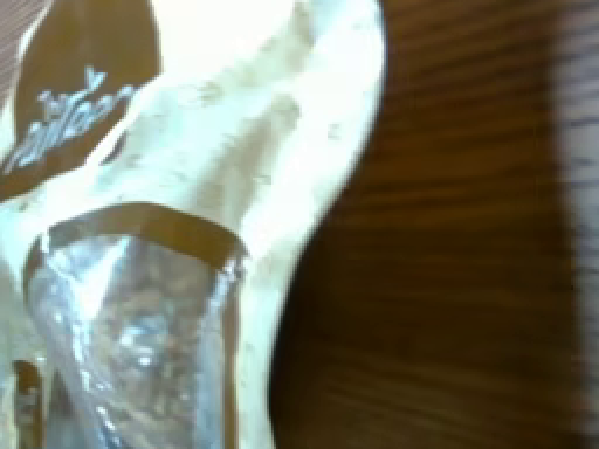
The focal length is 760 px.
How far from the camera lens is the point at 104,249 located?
119 millimetres

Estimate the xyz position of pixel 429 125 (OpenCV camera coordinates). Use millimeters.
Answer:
(18, -14, 114)

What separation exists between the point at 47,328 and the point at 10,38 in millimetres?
136

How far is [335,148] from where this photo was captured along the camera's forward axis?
0.107 meters

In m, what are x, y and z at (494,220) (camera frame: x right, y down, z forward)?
(0.025, 0.000, 0.106)

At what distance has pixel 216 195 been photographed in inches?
4.34

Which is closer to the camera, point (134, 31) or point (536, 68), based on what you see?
point (536, 68)

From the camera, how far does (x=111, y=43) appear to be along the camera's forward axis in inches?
5.27

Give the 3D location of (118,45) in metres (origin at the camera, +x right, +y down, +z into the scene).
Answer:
(-0.033, -0.032, 0.132)

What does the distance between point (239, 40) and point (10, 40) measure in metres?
0.146

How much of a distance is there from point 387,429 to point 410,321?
17mm

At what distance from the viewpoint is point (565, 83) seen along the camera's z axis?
9.9 cm

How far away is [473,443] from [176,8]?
81 mm

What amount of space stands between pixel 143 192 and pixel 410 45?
0.150ft

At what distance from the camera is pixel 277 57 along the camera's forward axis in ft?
0.368

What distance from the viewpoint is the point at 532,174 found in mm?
102

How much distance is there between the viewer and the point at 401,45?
0.118 metres

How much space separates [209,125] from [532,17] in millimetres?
46

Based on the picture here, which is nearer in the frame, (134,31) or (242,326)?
(242,326)

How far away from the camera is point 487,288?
106 mm

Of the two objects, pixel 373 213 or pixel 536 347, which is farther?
pixel 373 213
